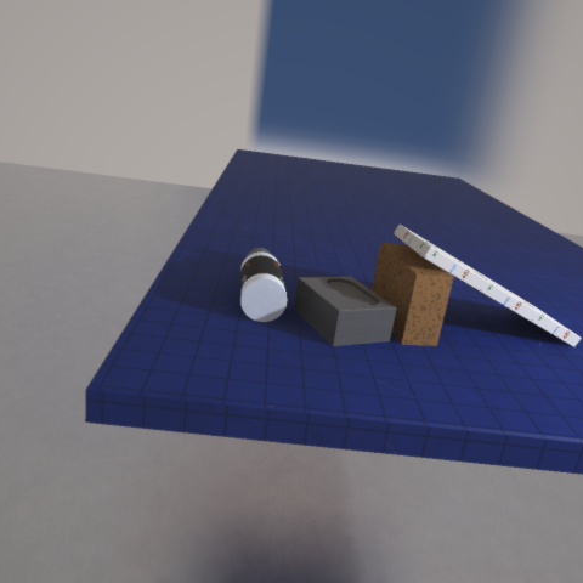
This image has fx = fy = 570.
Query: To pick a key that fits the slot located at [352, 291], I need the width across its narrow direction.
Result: 30 mm
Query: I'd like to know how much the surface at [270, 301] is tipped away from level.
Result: 90 degrees
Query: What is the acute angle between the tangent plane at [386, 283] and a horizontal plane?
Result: 90 degrees
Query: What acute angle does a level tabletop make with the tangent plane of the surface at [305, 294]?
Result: 89 degrees
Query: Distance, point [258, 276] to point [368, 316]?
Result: 107 mm
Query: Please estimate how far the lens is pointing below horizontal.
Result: 20 degrees
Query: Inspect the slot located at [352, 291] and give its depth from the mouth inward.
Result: 3 mm
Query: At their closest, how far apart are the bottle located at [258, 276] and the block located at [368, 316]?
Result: 13 mm
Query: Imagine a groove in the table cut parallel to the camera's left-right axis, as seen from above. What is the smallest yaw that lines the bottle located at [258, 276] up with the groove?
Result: 85 degrees
